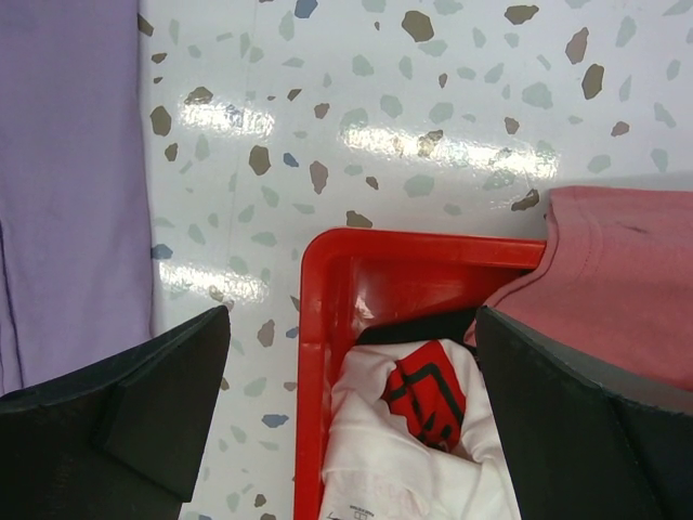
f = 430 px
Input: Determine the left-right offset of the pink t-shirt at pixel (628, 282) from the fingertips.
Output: 5.3 in to the right
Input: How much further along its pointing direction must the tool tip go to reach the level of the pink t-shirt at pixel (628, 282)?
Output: 1.7 in
